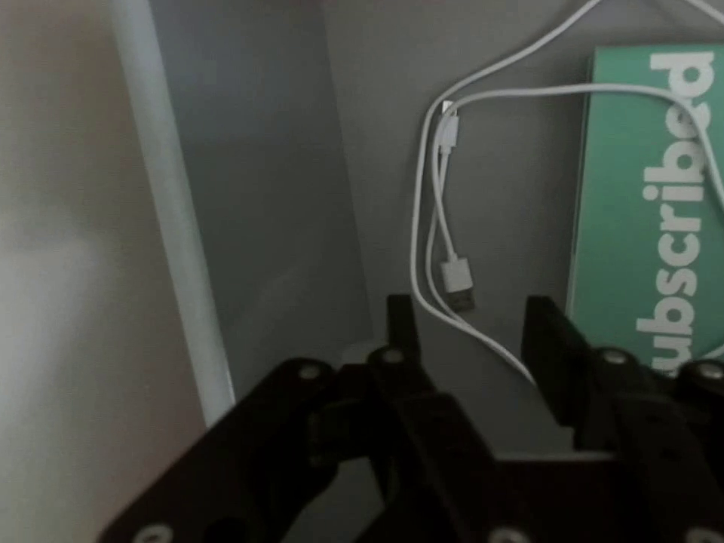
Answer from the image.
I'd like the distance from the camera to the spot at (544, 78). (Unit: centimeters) Around 25.6 centimeters.
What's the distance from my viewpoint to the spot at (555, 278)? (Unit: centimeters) It's roughly 27.2 centimeters from the lens.
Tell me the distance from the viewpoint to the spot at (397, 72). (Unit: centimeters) 27.2 centimeters or so.
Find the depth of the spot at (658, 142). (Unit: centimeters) Estimated at 23.3 centimeters.
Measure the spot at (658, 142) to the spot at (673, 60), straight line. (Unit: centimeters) Best guess: 3.3 centimeters.
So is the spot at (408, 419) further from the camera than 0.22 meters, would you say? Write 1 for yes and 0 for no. 0
